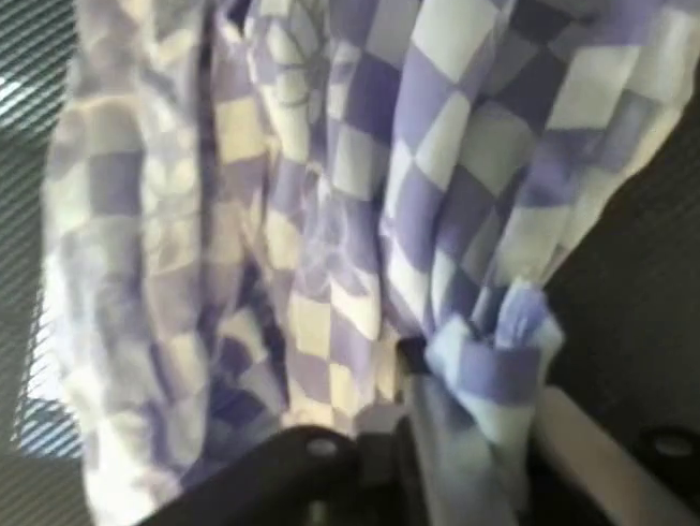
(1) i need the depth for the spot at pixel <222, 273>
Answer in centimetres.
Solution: It's roughly 21.1 cm from the lens.
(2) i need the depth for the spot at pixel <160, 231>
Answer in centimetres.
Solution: It's roughly 20.0 cm from the lens.
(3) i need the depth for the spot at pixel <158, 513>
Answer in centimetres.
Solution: It's roughly 9.7 cm from the lens.
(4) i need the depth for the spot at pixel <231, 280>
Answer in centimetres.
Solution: It's roughly 21.2 cm from the lens.
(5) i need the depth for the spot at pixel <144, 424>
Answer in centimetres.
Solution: It's roughly 19.3 cm from the lens.
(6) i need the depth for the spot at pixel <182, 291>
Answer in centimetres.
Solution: It's roughly 20.1 cm from the lens.
